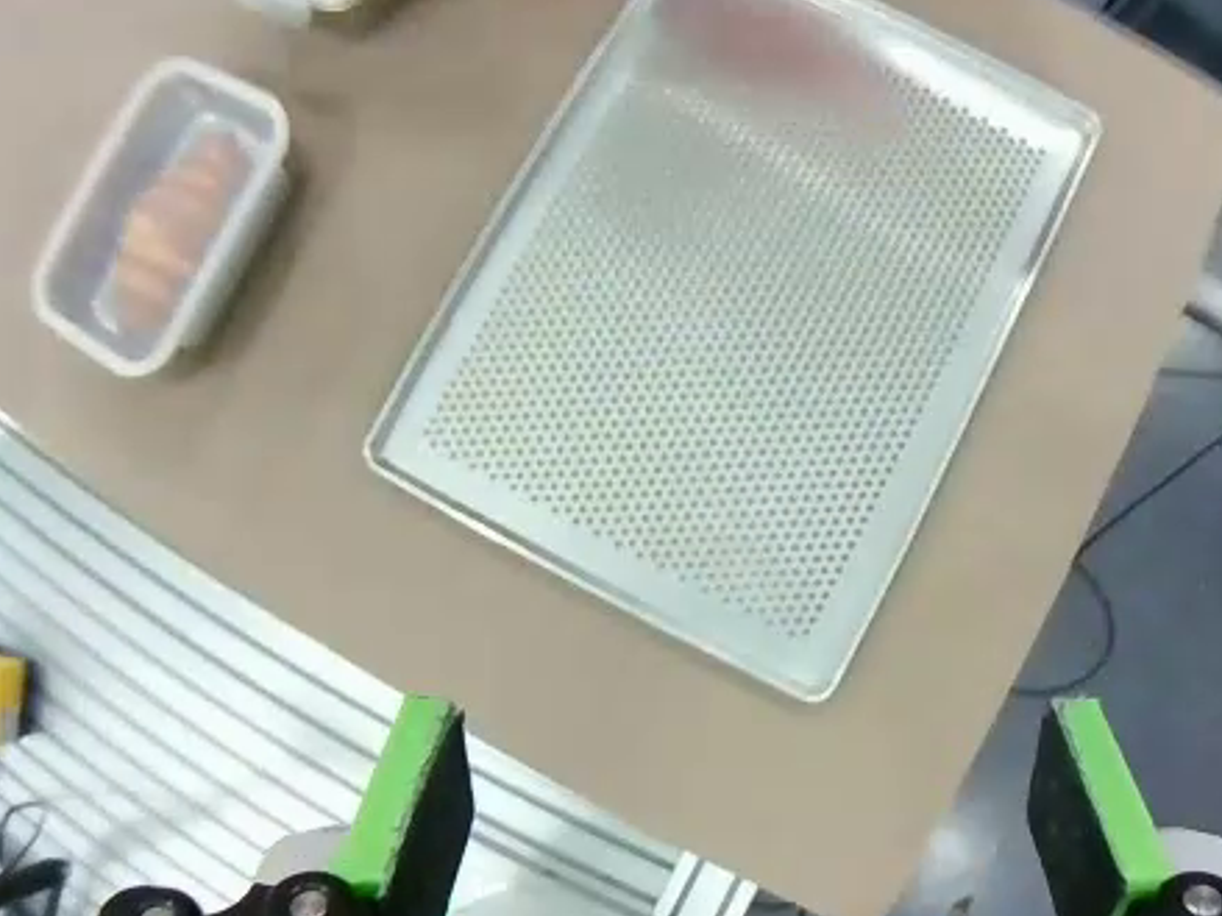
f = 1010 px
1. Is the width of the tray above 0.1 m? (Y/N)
Y.
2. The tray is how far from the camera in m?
Around 0.597 m.
